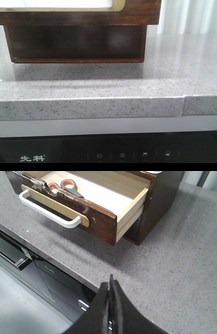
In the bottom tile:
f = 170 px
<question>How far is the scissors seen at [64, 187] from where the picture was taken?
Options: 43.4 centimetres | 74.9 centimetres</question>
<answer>43.4 centimetres</answer>
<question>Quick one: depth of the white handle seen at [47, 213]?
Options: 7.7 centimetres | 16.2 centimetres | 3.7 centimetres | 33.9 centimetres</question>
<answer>33.9 centimetres</answer>
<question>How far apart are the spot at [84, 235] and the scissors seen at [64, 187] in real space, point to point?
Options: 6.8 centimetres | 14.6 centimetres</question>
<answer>14.6 centimetres</answer>
